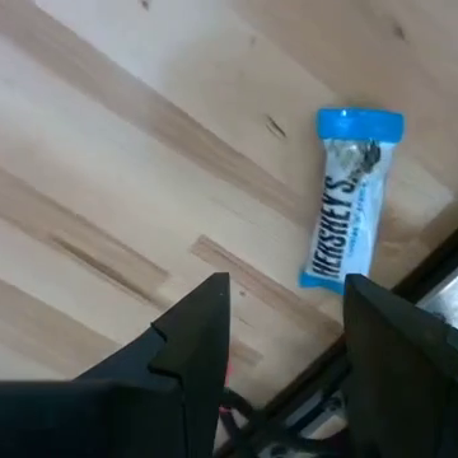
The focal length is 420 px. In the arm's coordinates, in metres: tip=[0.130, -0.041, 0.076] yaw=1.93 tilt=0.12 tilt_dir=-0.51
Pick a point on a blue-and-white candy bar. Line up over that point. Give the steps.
Blue-and-white candy bar: pixel (349, 201)
Spot straight below the gripper: (299, 185)
Error right in the image ≈ 0.021 m
Error up in the image ≈ -0.001 m
Image right, in the arm's axes = (cos(yaw), sin(yaw)) = (cos(1.93), sin(1.93)) = (-0.352, 0.936)
Image up, in the arm's axes = (-sin(yaw), cos(yaw)) = (-0.936, -0.352)
Move = error right * image right + error up * image up = 0.021 * (-0.352, 0.936) + (-0.001) * (-0.936, -0.352) = (-0.006, 0.020) m
New position = tip + move = (0.130, -0.041) + (-0.006, 0.020) = (0.124, -0.021) m
Length of the move = sqrt((-0.006)^2 + 0.020^2) = 0.021 m
Lined up before moving (within 0.02 m)? 0.021 >= 0.02, so no
